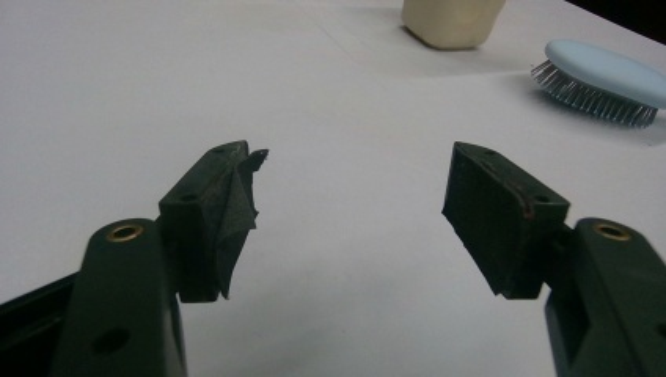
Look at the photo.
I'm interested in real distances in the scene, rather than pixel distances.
A straight line from the spot at (596, 104) to the spot at (128, 164) would be 36.3 centimeters long.
Between the spot at (303, 38) and the spot at (308, 285), the lens is nearest to the spot at (308, 285).
From the viewpoint of this photo, the spot at (596, 104) is 29.6 centimeters away.
Of the spot at (203, 29) and the spot at (316, 285), the lower depth value goes to the spot at (316, 285).
As the crow flies, the spot at (308, 285) to the spot at (517, 38) is 44.3 centimeters.
Measured from the camera, the farther of the spot at (128, 164) and the spot at (517, 38) is the spot at (517, 38).
